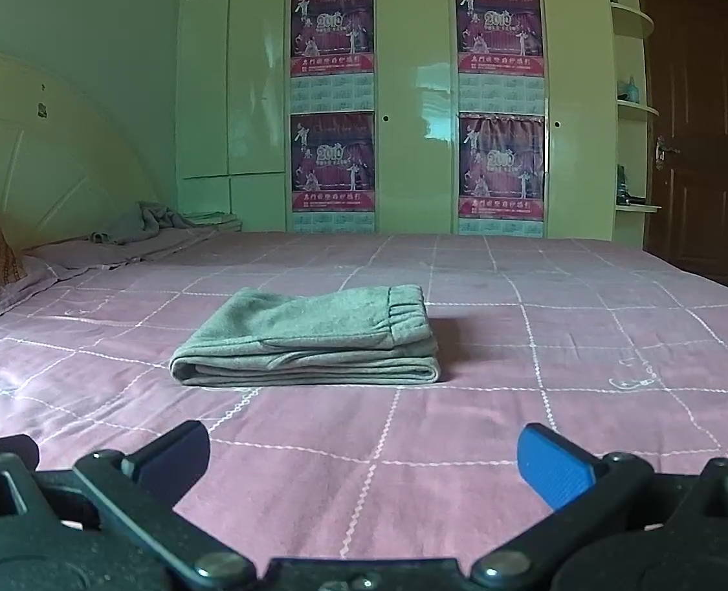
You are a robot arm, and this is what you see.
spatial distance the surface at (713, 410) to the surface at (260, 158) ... 226.1 centimeters
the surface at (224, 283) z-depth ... 106.6 centimeters
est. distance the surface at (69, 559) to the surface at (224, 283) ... 105.5 centimeters
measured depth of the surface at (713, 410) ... 42.3 centimeters
